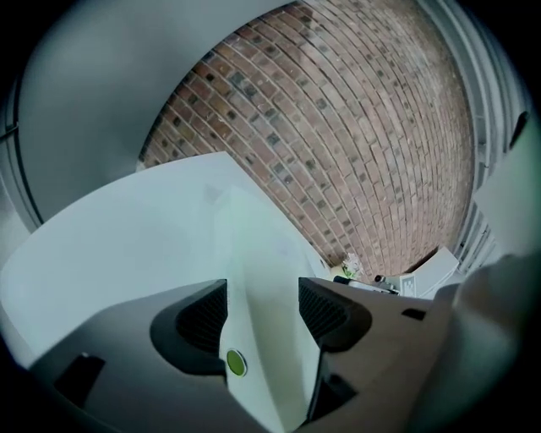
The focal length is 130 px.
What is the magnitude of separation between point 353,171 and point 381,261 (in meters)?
0.852

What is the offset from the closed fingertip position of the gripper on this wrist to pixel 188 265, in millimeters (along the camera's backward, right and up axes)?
(-34, -111, -10)

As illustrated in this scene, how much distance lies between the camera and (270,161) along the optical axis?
500 millimetres

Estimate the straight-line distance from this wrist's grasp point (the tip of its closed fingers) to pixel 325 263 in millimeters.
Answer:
750

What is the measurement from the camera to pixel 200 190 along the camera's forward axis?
0.788 ft

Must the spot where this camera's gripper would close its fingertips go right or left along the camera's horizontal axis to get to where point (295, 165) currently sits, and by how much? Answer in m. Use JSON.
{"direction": "right", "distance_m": 0.102}

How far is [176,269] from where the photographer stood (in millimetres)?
126

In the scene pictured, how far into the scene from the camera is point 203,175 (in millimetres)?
271

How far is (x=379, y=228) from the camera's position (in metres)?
0.649

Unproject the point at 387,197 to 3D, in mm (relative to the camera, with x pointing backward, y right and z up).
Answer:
(-544, 645, 103)

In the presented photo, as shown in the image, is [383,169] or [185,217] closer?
[185,217]

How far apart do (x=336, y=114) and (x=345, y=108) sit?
2.00 inches

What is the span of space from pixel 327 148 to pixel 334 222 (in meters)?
0.377

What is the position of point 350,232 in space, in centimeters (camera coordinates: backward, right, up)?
(-67.2, 47.7, -9.7)

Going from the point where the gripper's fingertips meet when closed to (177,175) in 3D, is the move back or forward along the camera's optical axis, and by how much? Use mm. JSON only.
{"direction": "forward", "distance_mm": 94}

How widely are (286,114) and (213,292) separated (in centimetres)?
55.6

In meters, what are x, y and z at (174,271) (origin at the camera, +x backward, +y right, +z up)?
(-0.124, -0.111, -0.065)

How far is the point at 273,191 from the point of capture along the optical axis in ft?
1.860

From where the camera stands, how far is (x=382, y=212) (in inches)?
23.31

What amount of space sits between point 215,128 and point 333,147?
19.04 inches

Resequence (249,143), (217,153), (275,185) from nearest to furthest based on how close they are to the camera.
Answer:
(217,153) < (249,143) < (275,185)

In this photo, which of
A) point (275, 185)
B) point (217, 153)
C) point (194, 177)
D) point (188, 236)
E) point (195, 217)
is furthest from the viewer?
point (275, 185)

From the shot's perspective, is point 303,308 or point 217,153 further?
point 217,153

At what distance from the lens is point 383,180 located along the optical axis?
501 mm

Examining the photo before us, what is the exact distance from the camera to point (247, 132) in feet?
1.454

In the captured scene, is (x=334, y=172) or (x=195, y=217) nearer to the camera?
(x=195, y=217)

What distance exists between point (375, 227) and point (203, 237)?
34.67 inches
